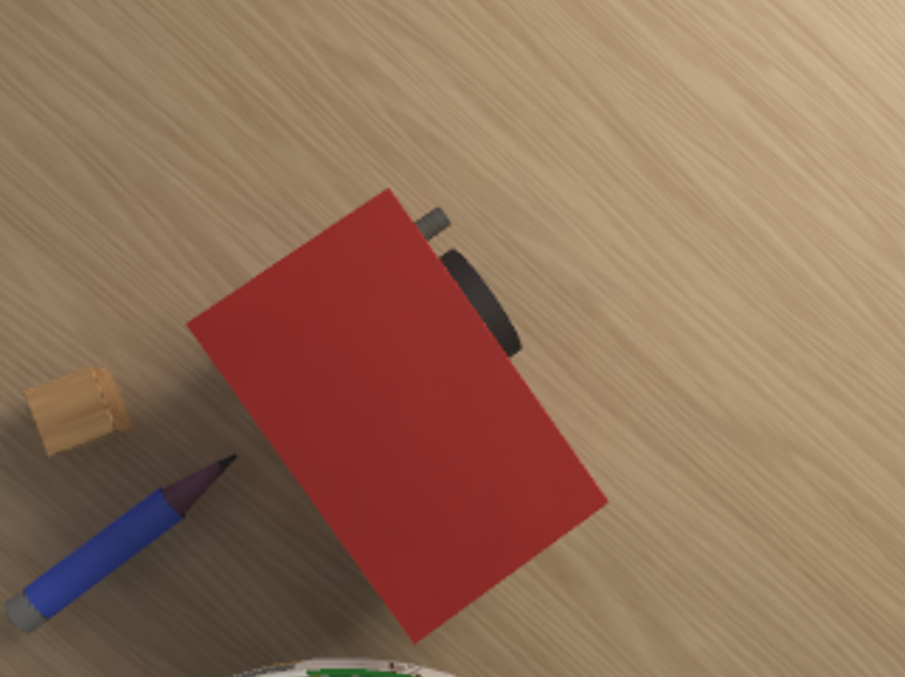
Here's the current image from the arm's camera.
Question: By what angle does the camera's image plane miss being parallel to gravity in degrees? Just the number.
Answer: 84

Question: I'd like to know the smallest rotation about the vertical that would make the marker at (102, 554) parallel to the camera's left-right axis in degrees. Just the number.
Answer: 37

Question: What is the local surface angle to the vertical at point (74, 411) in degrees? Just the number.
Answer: 90

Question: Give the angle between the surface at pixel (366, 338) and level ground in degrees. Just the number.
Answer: 0

